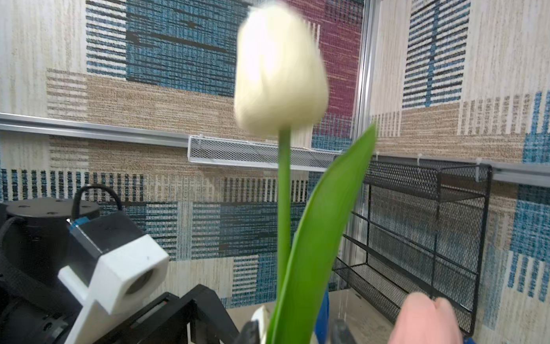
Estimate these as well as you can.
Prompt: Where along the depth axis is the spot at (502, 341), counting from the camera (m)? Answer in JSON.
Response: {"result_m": 0.429}

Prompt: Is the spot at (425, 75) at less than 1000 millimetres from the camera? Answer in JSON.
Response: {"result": true}

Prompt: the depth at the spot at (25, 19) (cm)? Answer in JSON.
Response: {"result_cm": 55.6}

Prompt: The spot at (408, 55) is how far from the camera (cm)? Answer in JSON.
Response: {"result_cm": 65.0}

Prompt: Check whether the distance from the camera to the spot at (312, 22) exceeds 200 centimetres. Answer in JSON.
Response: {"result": false}

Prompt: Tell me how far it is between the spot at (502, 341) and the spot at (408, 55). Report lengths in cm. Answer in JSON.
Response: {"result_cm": 60.1}

